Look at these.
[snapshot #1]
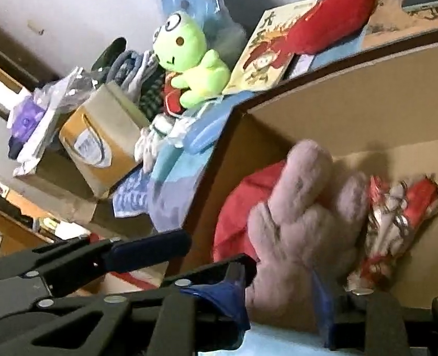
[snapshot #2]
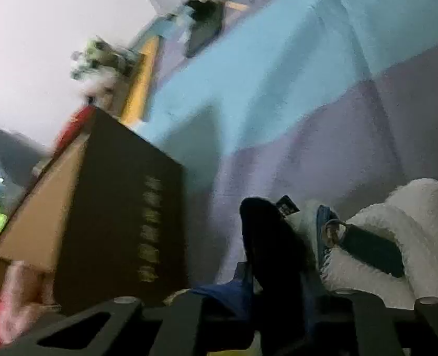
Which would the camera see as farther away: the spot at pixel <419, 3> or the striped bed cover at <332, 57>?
The striped bed cover at <332, 57>.
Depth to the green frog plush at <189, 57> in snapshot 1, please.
0.695 metres.
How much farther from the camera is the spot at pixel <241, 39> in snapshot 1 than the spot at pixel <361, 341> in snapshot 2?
0.674 metres.
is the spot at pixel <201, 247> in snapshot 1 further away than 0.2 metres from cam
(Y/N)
Y.
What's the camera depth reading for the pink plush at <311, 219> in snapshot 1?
0.300 metres.
